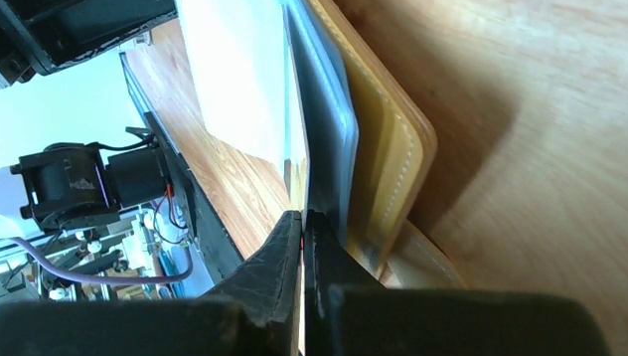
1. Depth reading at the point at (x=167, y=77)? Tell me briefly.
Around 39.2 cm.
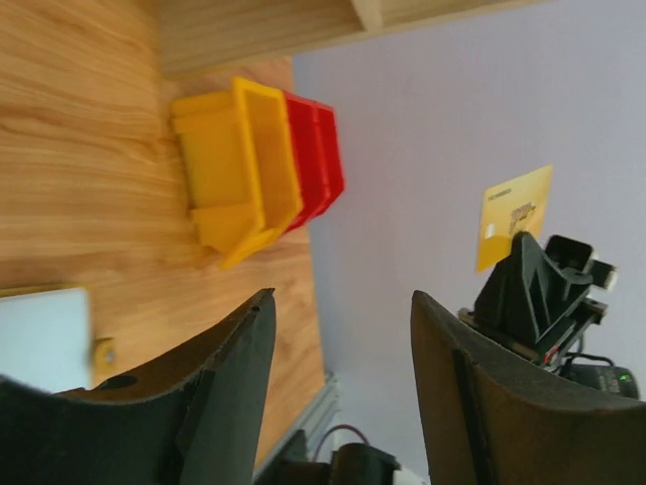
2. Depth reading at the point at (x=290, y=430)? Tell me briefly.
Around 63.0 cm.
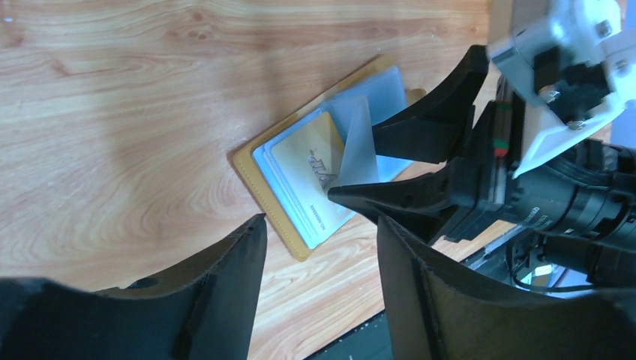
3. Depth reading at the point at (x=325, y=236)? Tell me briefly.
Around 26.2 cm.
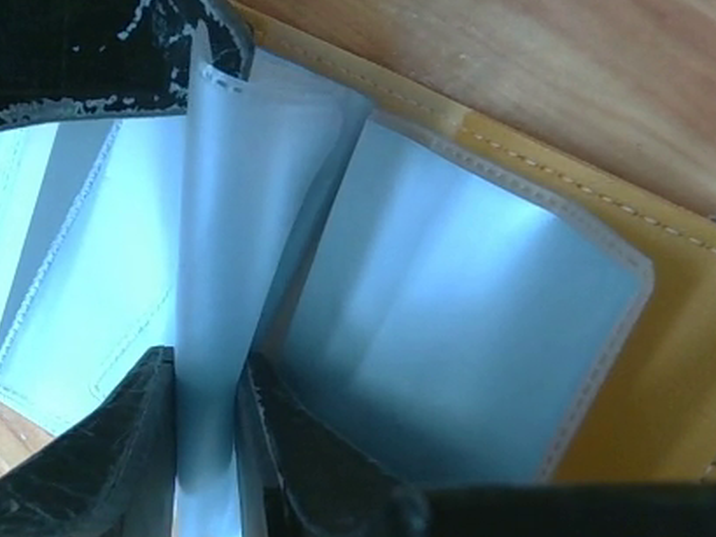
4. Depth reading at the point at (x=230, y=326)? Tell me briefly.
Around 13.3 cm.
